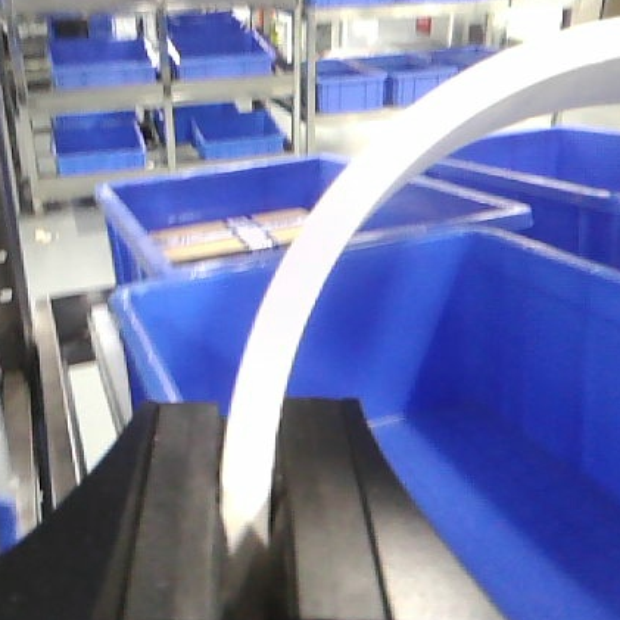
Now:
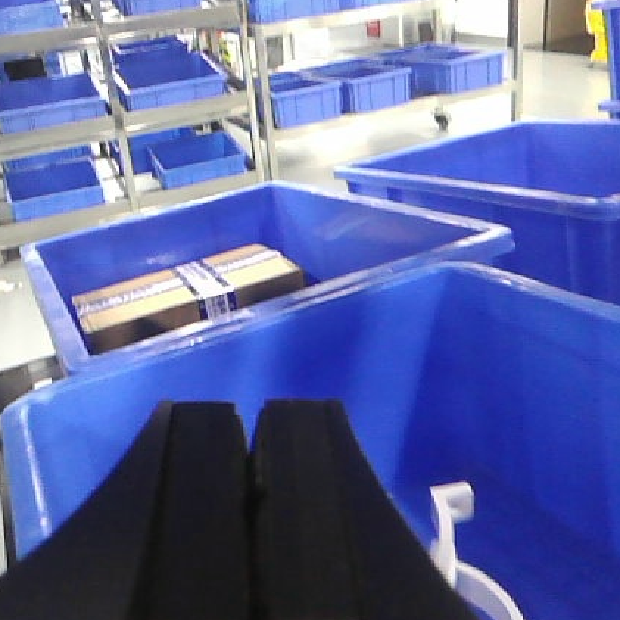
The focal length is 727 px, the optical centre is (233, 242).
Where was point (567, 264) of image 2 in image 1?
[577, 245]
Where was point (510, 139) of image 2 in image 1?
[543, 140]
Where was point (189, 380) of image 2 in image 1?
[252, 296]
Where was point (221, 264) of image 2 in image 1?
[268, 221]
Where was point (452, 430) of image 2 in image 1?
[460, 370]
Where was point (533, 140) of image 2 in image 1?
[564, 143]
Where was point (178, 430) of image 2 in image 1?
on the gripper
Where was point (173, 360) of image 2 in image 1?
[238, 277]
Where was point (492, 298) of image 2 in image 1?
[508, 259]
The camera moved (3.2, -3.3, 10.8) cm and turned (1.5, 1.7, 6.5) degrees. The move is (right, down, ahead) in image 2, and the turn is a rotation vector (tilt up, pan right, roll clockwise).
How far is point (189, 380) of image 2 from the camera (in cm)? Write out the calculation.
In image 1: (252, 296)
Lens distortion: small
With the camera's turn undone = (252, 296) rotated by (-1.5, -1.7, -6.5) degrees = (238, 314)
Shift in y = 314 − 380 = -66 px
Pixels from centre = 314 − 242 = 72 px
Depth = (focal length × move down − pixels from centre × move ahead) ÷ shift = (727 × (-3.3) − 72 × 10.8) ÷ (-66) = (-2399.1 − 777.6) ÷ (-66) = -3176.7 ÷ (-66) = 48.1 cm
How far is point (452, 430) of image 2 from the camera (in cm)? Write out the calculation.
In image 1: (460, 370)
Lens distortion: small
With the camera's turn undone = (460, 370) rotated by (-1.5, -1.7, -6.5) degrees = (452, 363)
Shift in y = 363 − 430 = -67 px
Pixels from centre = 363 − 242 = 121 px
Depth = (focal length × move down − pixels from centre × move ahead) ÷ shift = (727 × (-3.3) − 121 × 10.8) ÷ (-67) = (-2399.1 − 1306.8) ÷ (-67) = -3705.9 ÷ (-67) = 55.3 cm
